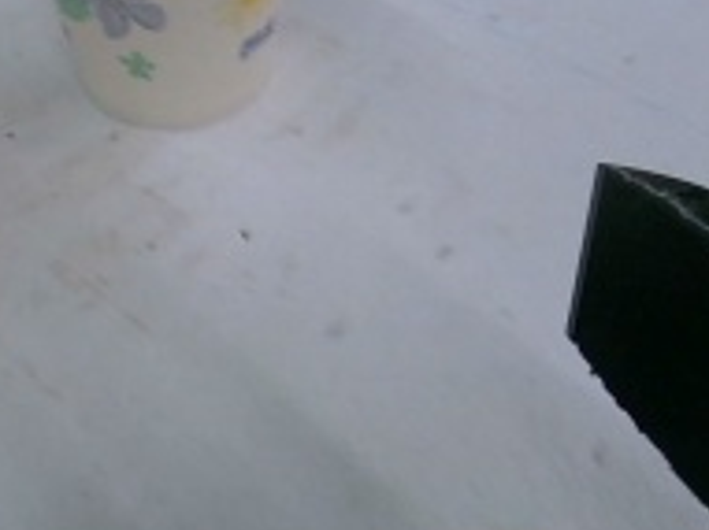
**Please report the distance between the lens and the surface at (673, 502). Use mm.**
156

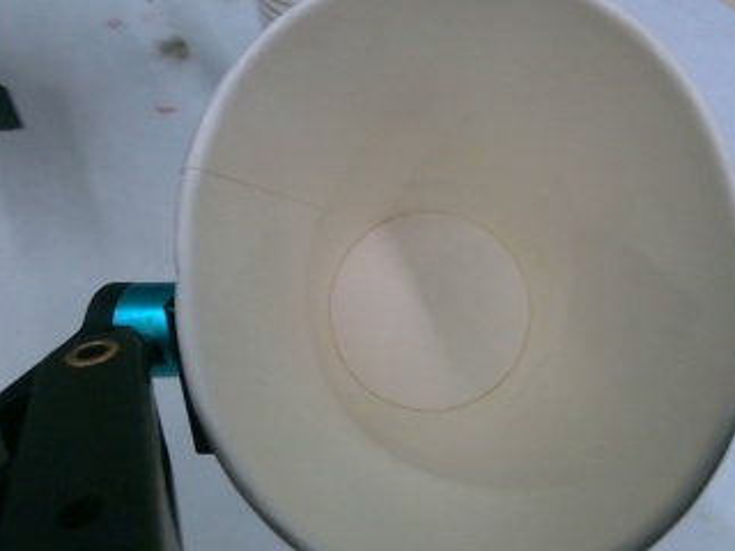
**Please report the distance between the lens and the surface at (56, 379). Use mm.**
65

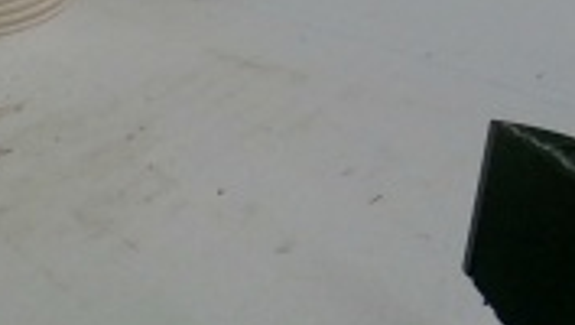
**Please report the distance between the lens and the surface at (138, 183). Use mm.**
215

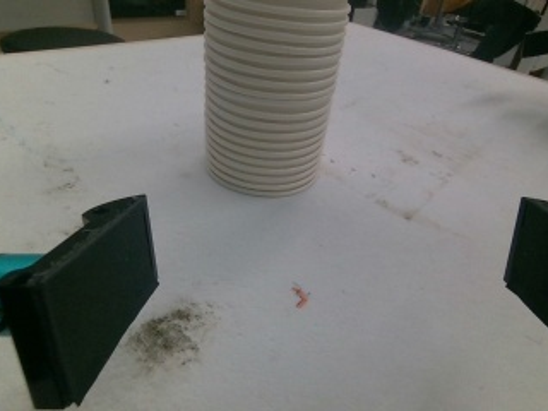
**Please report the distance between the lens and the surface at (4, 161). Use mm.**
216

